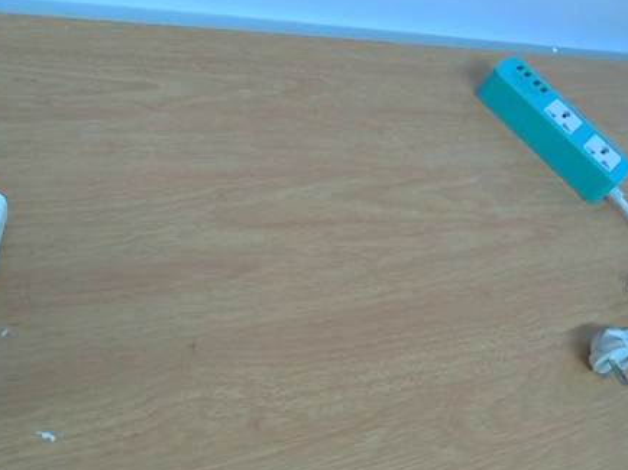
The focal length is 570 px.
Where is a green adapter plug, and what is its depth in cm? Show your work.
Location: (589, 162)
Edges: (492, 71), (615, 187)
Apparent span = sqrt((615 - 492)^2 + (187 - 71)^2) = 169 px
Real span: about 15.6 cm
Distance = focal length * real span / apparent span = 570 * 15.6 / 169 = 52.6 cm
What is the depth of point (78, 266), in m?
0.33
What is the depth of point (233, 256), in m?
0.37
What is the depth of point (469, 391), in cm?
38.2
